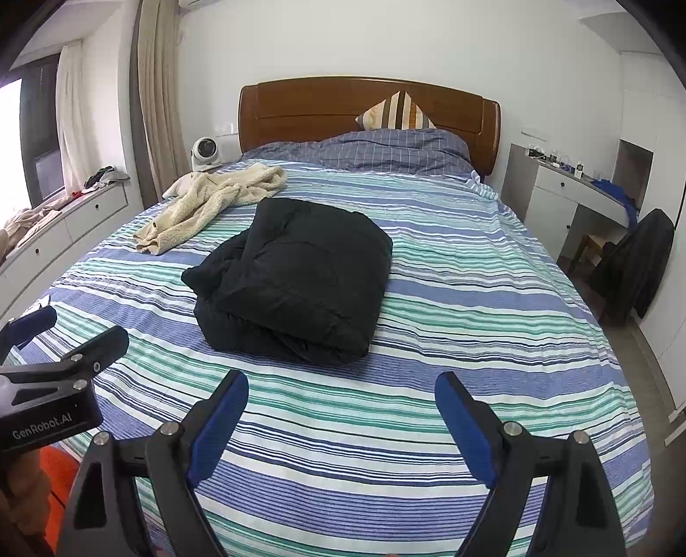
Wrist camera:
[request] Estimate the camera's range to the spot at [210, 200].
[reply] Depth: 765mm.
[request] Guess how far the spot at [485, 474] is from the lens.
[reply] That's 57mm.
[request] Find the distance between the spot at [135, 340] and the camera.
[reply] About 353mm.
